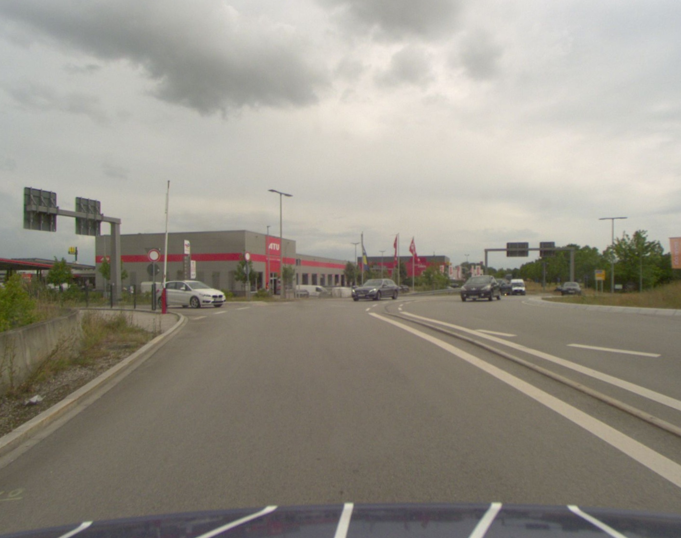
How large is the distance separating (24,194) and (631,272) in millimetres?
77915

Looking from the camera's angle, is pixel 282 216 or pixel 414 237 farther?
pixel 414 237

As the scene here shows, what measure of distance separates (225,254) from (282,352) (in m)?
53.1

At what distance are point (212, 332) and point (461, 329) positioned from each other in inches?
285

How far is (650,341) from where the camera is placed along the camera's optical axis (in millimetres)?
9365

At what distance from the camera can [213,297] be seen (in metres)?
23.5

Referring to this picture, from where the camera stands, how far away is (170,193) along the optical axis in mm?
19608

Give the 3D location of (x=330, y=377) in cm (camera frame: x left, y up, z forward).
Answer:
(17, -175, 700)

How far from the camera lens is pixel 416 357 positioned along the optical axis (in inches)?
328

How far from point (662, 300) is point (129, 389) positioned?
21.0 metres

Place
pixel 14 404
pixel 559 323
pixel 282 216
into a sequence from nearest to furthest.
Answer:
pixel 14 404
pixel 559 323
pixel 282 216

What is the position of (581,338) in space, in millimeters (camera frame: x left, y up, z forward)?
(-5624, -1633, 10017)

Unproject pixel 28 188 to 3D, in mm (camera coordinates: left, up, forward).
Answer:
(22329, 5705, 31952)

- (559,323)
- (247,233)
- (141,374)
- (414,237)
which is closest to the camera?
(141,374)

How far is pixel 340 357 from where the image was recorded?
8.57 meters

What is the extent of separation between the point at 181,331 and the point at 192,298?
10876mm

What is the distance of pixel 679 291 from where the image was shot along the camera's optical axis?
18.7 m

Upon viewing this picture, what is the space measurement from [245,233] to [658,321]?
2048 inches

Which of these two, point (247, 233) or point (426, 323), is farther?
point (247, 233)

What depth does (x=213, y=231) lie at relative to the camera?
60.5 meters

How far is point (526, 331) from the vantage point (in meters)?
11.5

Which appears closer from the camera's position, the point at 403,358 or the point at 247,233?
the point at 403,358

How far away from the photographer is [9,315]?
297 inches
